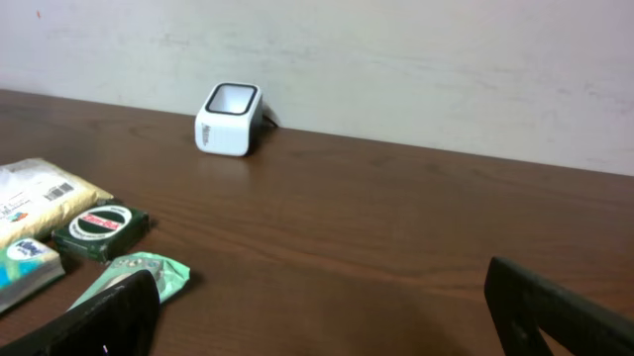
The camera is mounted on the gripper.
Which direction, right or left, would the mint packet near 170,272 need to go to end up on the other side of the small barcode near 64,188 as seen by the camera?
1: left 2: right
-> 1
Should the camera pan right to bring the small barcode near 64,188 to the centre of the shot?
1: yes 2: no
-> 2
